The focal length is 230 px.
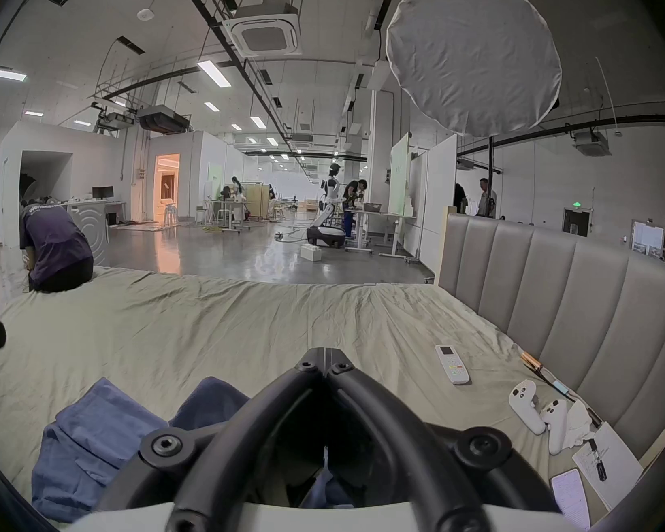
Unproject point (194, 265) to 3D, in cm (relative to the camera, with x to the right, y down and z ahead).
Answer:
(-183.2, 1.2, 269.9)

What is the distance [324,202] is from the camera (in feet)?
13.21

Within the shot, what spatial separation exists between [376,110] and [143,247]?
619.1cm

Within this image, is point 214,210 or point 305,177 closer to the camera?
point 214,210

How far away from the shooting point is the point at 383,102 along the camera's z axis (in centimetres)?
492.7

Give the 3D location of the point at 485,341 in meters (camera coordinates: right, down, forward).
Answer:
(0.451, 0.227, 0.563)

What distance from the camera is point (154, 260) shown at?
270.2cm

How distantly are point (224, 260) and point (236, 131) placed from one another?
5.91 metres

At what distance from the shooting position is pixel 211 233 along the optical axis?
474.0 centimetres

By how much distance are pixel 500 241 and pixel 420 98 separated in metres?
0.81

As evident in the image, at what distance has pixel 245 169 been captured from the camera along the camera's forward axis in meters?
6.59

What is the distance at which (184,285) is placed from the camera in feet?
2.64

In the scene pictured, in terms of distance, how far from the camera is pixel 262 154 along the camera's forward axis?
651.9 centimetres

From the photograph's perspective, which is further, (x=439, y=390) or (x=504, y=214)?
(x=504, y=214)

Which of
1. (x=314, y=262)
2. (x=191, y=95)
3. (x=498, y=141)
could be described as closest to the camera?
(x=314, y=262)

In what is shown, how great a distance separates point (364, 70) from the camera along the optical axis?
14.967 ft

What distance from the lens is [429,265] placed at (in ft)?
9.82

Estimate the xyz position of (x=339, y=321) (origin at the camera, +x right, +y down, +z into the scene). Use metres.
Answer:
(0.021, 0.168, 0.686)

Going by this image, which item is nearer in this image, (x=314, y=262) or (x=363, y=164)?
(x=314, y=262)

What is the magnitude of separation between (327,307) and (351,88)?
263.29 inches

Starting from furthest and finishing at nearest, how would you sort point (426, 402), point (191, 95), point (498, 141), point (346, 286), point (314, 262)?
point (498, 141)
point (191, 95)
point (314, 262)
point (346, 286)
point (426, 402)

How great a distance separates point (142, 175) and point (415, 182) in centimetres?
766.5

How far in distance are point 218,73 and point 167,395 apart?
16.725ft
